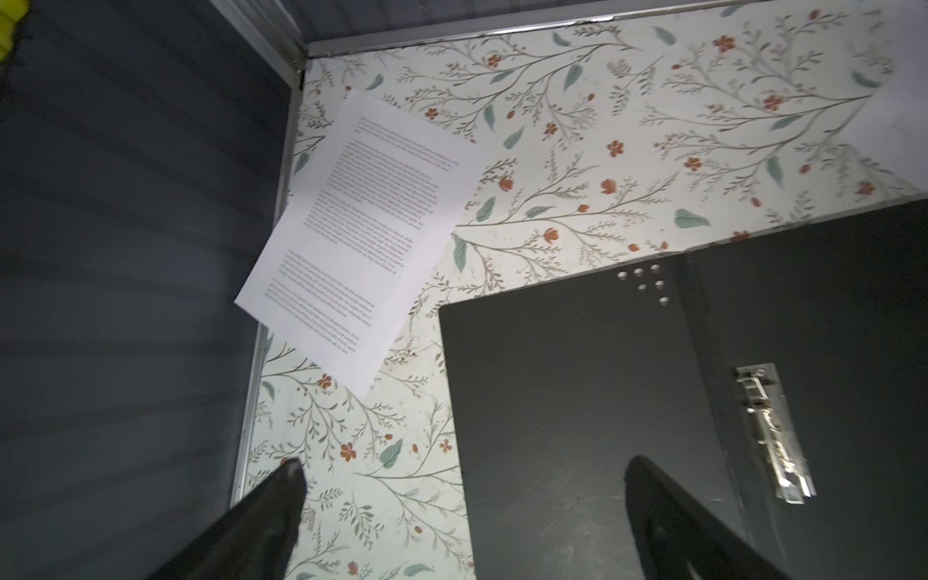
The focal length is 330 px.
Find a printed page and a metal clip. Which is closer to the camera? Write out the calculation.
Printed page: at (384, 186), depth: about 39.0 cm
Metal clip: at (759, 377), depth: about 28.4 cm
Compare the depths: 28.4 < 39.0
Answer: metal clip
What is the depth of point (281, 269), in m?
0.403
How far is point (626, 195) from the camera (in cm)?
33.2
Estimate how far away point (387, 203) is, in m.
0.386
